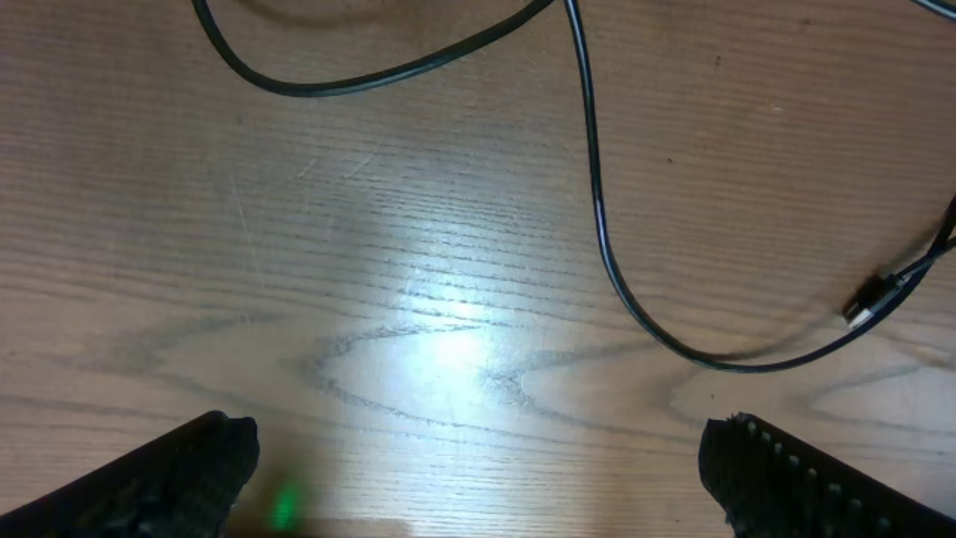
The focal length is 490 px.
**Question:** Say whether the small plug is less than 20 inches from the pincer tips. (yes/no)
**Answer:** Yes

